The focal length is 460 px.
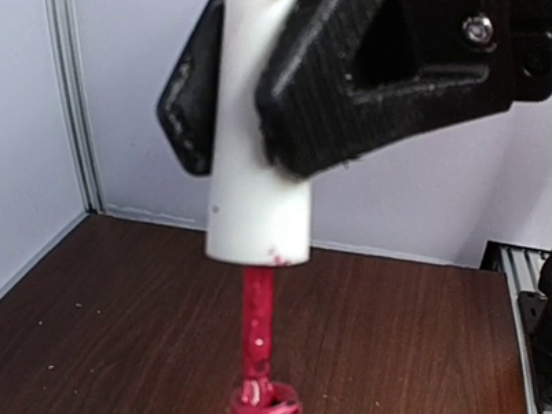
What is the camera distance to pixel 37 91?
0.67 m

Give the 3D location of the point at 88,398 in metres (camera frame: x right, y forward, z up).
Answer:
(-0.205, 0.449, -0.209)

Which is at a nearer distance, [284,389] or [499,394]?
[284,389]

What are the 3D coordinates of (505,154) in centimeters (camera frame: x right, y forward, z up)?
(33.7, 62.3, 7.9)

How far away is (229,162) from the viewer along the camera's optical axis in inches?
2.61

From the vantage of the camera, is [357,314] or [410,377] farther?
[357,314]

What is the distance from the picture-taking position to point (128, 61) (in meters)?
0.70

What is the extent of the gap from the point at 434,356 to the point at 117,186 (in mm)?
610

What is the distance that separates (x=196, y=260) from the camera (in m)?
0.67

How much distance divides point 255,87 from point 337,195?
674 mm

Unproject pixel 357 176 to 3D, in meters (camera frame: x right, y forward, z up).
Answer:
(0.125, 0.708, 0.047)

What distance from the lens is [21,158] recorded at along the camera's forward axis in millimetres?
650

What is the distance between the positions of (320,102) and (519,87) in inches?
2.85

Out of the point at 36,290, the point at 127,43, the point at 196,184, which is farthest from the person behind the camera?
the point at 196,184

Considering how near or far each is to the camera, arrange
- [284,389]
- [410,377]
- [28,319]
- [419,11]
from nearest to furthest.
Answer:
[284,389] → [419,11] → [410,377] → [28,319]

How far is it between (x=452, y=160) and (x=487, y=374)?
0.32 meters

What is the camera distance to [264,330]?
2.83 inches

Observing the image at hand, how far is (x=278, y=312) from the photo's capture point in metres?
0.58

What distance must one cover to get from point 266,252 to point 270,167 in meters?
0.01

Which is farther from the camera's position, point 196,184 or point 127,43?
point 196,184

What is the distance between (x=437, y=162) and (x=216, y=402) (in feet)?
1.49

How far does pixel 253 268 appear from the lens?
71 millimetres

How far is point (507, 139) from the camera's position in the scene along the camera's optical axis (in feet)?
2.01
